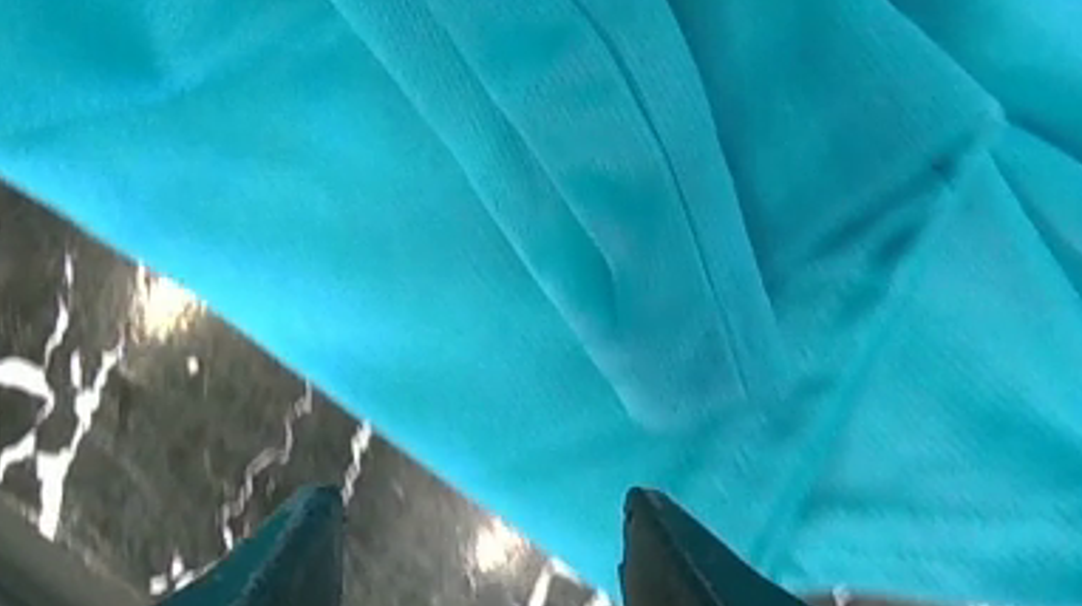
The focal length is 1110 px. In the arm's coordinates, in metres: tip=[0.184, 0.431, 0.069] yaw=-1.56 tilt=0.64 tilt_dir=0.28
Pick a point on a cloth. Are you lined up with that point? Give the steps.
Cloth: at (803, 103)
Where the gripper would land if lowered vertically: (533, 410)
Offset right in the picture ≈ 0.042 m
Offset up in the picture ≈ 0.053 m
Picture right, in the arm's axes = (cos(yaw), sin(yaw)) = (cos(-1.56), sin(-1.56)) = (0.011, -1.000)
Picture up, in the arm's axes = (-sin(yaw), cos(yaw)) = (1.000, 0.011)
Move = offset right × picture right + offset up × picture up = 0.042 × (0.011, -1.000) + 0.053 × (1.000, 0.011) = (0.053, -0.041) m
Target = tip + move = (0.184, 0.431) + (0.053, -0.041) = (0.237, 0.390) m
Distance to move = √(0.053² + (-0.041)²) = 0.067 m
Lined up (within 0.02 m)? 0.067 ≥ 0.02, so no
